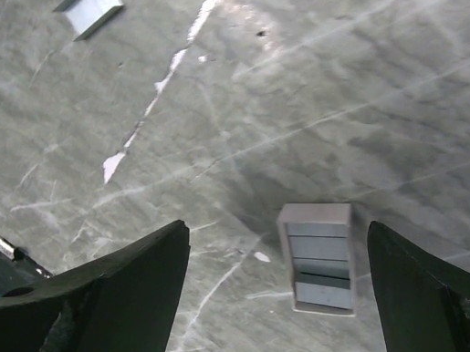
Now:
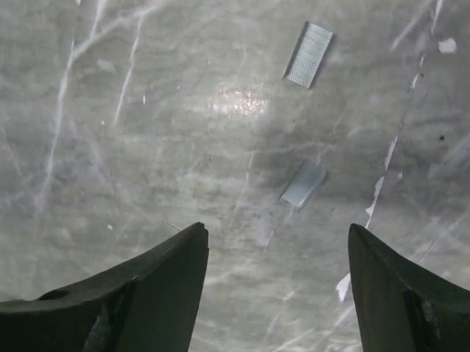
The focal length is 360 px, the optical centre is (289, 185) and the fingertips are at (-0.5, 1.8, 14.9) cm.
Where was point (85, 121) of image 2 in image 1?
out of view
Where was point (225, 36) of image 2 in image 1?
out of view
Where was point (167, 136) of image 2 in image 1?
out of view
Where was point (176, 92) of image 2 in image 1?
out of view
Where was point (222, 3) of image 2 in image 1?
out of view
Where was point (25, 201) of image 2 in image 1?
out of view
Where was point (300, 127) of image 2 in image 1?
out of view
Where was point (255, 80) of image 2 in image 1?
out of view
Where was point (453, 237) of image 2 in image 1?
[236, 166]
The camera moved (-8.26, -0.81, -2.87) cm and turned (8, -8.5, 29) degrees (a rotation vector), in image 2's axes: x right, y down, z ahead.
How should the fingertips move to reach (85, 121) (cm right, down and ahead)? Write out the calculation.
Same point in image 1: out of view, so can't triangulate
Estimated depth ~ 19.0 cm
Right of the camera = (x - centre x) * depth / focal length = (85 - 289) * 19.0 / 360 = -10.8 cm
Down from the camera = (y - centre y) * depth / focal length = (121 - 185) * 19.0 / 360 = -3.4 cm
From the fingertips = (right, down, depth) - fingertips = (-10.8, -3.4, 19.0) - (-0.5, 1.8, 14.9) = (-10.3, -5.2, 4.1) cm
Would the fingertips close on that exact spot? no
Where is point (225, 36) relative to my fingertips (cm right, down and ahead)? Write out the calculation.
Same point in image 1: out of view, so can't triangulate
Estimated depth ~ 16.0 cm
Right of the camera = (x - centre x) * depth / focal length = (225 - 289) * 16.0 / 360 = -2.8 cm
Down from the camera = (y - centre y) * depth / focal length = (36 - 185) * 16.0 / 360 = -6.6 cm
From the fingertips = (right, down, depth) - fingertips = (-2.8, -6.6, 16.0) - (-0.5, 1.8, 14.9) = (-2.3, -8.4, 1.1) cm
Would the fingertips close on that exact spot? no
